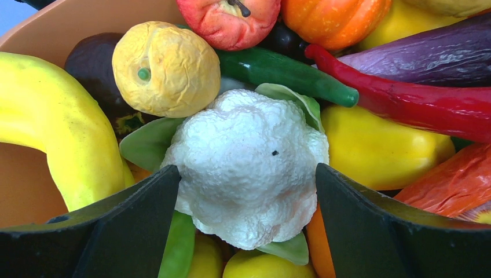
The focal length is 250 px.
Input: Suppose the right side of the image were blacked out. Would the yellow banana be hidden?
(A) no (B) yes
Output: (A) no
Input: If the picture were rotated 90 degrees to the right, would the white cauliflower sit above or below the yellow banana?
(A) above (B) below
Output: (B) below
Input: Where should a highlight box go to cover the glossy red chilli, left or right?
(A) left (B) right
Output: (B) right
Input: If a spotlight sweeping sideways lit the dark green cucumber first and then the streaky purple aubergine, which way was it moving, left or right?
(A) left (B) right
Output: (B) right
Input: If the image is covered over from the bottom upward, is the streaky purple aubergine hidden before the glossy red chilli?
(A) no (B) yes
Output: (A) no
Input: Which has less clearance from the photo's top edge, the red apple or the dark green cucumber?
(A) the red apple (B) the dark green cucumber
Output: (A) the red apple
